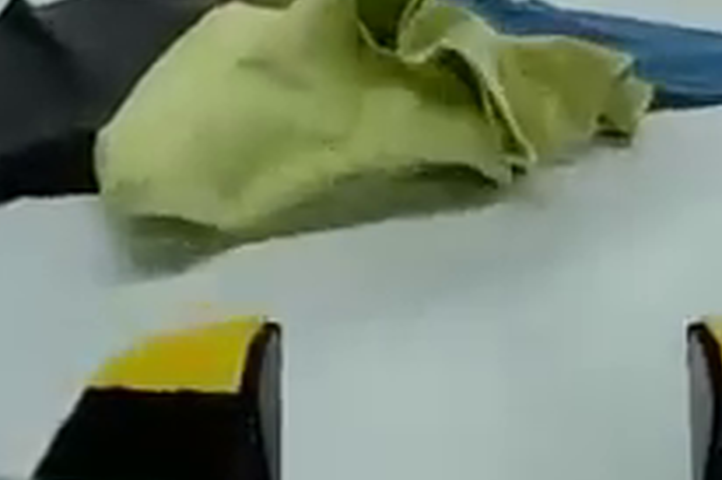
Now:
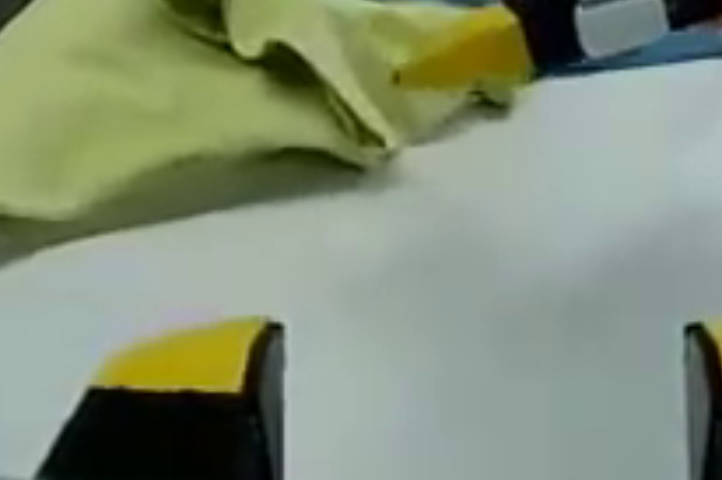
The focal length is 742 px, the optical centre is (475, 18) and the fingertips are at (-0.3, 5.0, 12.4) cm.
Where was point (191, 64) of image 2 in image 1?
[361, 86]
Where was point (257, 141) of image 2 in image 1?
[415, 161]
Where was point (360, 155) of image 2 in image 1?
[503, 176]
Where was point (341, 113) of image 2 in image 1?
[498, 135]
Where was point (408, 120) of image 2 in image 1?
[545, 145]
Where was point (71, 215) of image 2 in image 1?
[248, 223]
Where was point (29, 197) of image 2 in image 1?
[210, 206]
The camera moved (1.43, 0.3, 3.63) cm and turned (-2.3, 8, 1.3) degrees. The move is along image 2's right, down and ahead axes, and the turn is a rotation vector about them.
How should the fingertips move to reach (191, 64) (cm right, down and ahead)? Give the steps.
In image 1: (361, 86)
Lens distortion: too large to triangulate
Depth by eye ≈ 32.2 cm
Right of the camera ≈ -13.0 cm
Down from the camera ≈ 2.1 cm
From the fingertips = (right, down, depth) − fingertips = (-13.0, 2.1, 32.2) − (-0.3, 5.0, 12.4) = (-12.7, -2.9, 19.8) cm
Between the fingers? no
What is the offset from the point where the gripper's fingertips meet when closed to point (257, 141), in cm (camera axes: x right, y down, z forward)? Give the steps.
In image 1: (415, 161)
Lens distortion: too large to triangulate
Depth by eye ≈ 28.7 cm
Right of the camera ≈ -8.8 cm
Down from the camera ≈ 5.0 cm
From the fingertips = (right, down, depth) − fingertips = (-8.8, 5.0, 28.7) − (-0.3, 5.0, 12.4) = (-8.5, 0.0, 16.3) cm
Between the fingers? no
